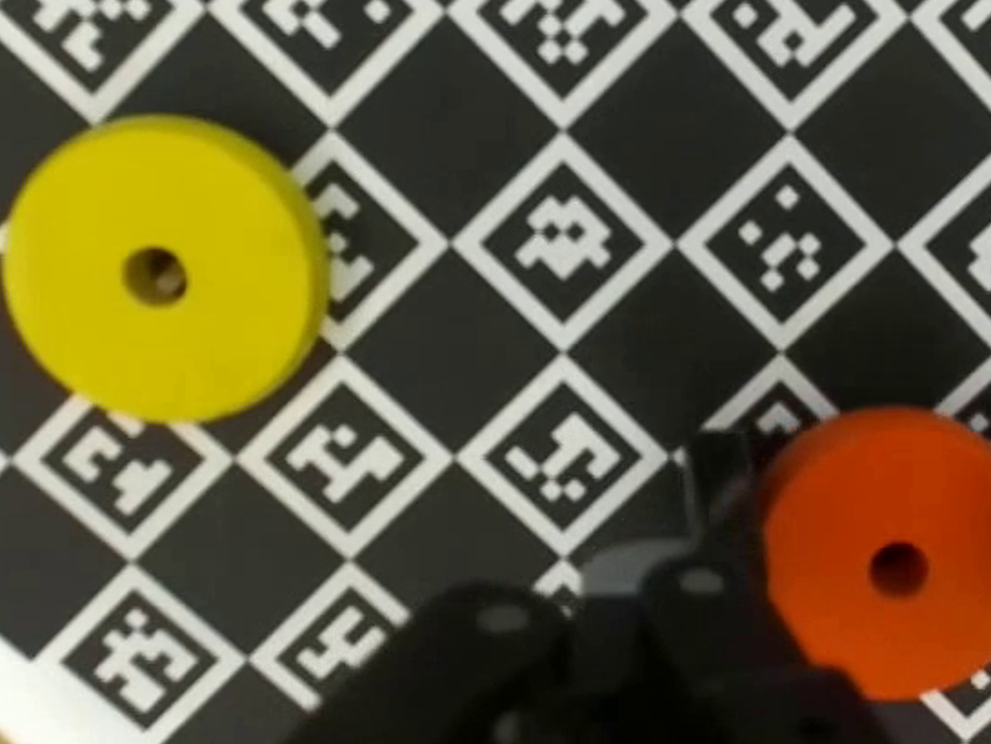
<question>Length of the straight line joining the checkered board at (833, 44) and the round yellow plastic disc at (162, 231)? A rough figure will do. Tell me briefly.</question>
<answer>82 mm</answer>
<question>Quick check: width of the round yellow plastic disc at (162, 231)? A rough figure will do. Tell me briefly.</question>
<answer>Looks like 37 mm.</answer>
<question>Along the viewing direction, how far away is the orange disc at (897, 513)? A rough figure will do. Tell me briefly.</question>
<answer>I'd say 161 mm.</answer>
